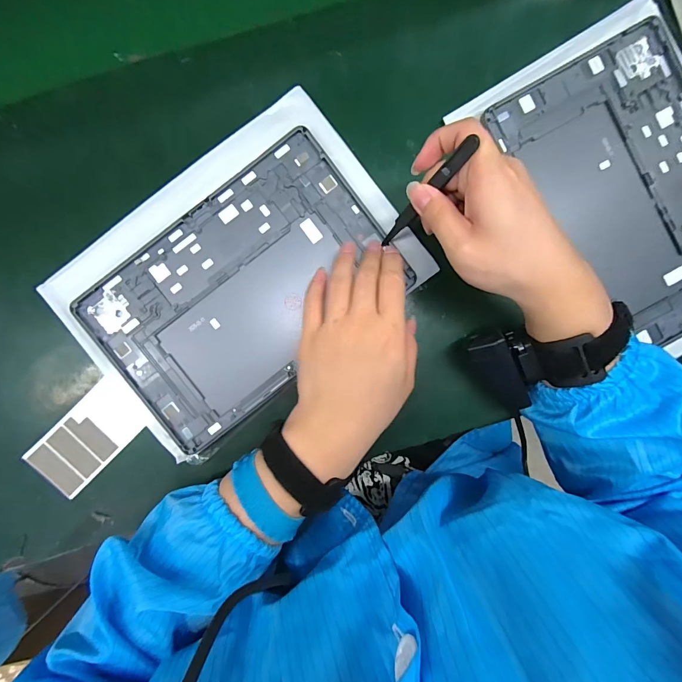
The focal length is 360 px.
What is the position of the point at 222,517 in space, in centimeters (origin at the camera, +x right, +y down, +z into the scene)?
(-7.9, 11.6, 22.9)

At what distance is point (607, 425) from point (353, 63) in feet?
1.155

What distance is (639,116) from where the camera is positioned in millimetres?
337

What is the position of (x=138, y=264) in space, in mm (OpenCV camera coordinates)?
(-177, -66, 305)

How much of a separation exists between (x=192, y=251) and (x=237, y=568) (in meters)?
0.248

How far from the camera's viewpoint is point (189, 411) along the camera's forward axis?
310mm

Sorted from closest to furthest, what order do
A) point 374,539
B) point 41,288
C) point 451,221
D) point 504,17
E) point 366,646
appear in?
point 366,646
point 374,539
point 451,221
point 41,288
point 504,17

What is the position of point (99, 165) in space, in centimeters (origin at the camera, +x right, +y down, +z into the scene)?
(-21.7, -15.6, 31.6)

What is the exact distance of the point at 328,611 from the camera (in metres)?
0.186

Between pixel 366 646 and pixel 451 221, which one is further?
pixel 451 221

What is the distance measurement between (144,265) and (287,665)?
299mm

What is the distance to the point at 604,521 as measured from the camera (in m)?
0.200

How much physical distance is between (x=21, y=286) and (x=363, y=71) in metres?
0.350

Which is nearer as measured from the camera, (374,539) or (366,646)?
(366,646)

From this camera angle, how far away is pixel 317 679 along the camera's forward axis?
161 mm

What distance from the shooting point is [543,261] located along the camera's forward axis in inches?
9.40

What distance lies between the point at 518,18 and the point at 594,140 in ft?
0.408

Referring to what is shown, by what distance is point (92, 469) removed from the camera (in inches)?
12.20

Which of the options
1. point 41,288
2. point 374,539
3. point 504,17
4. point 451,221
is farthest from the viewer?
point 504,17

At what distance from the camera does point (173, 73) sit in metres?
0.311

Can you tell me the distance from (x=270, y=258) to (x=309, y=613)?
0.257 m

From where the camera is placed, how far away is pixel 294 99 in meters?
0.315

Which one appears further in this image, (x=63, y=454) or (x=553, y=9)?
(x=553, y=9)
